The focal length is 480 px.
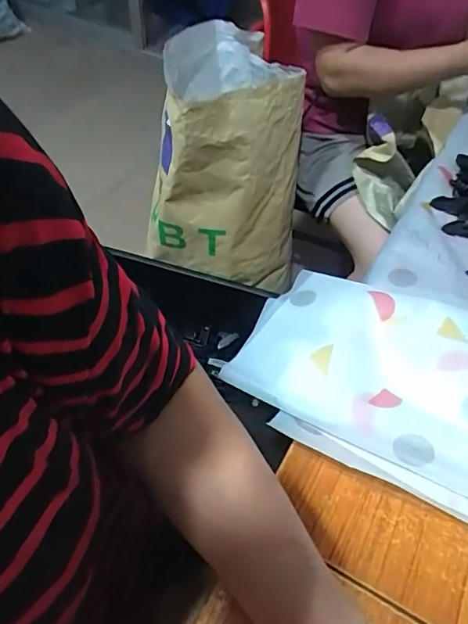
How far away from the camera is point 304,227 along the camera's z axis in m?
1.14

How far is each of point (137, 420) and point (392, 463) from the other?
229 millimetres

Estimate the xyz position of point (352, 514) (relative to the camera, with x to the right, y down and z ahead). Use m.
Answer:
(0.095, 0.163, 0.388)

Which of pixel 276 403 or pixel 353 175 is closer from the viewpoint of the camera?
pixel 276 403

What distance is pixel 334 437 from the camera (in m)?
0.43

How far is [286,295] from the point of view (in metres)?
0.53

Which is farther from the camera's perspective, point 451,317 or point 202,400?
point 451,317

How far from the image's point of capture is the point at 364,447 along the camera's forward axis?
0.42 meters

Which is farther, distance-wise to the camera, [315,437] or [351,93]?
[351,93]

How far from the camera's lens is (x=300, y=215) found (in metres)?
1.11

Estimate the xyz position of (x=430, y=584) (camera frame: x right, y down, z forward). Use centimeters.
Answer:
(14.6, 20.3, 35.9)

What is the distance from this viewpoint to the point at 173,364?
1.073ft

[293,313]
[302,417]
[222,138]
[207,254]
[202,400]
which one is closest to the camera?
[202,400]

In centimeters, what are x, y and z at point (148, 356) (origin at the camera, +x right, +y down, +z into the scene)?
(-5.5, 2.9, 31.0)

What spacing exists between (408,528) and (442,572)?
3.7cm

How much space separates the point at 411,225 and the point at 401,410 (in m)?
0.32

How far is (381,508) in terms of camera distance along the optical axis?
0.39 m

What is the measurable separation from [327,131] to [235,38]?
10.13 inches

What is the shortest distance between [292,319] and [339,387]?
94mm

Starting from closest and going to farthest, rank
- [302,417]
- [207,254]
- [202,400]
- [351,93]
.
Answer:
[202,400] < [302,417] < [351,93] < [207,254]

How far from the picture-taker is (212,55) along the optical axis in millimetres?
993

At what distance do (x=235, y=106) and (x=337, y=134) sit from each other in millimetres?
277

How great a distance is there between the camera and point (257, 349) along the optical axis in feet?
1.54
